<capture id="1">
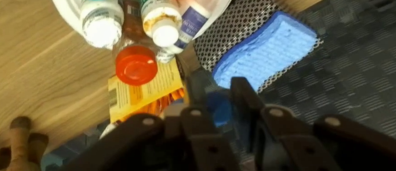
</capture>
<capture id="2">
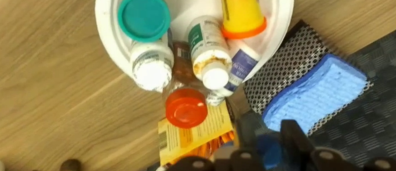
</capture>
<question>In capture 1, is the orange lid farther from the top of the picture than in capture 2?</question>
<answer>no</answer>
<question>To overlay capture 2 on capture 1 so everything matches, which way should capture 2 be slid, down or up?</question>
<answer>up</answer>
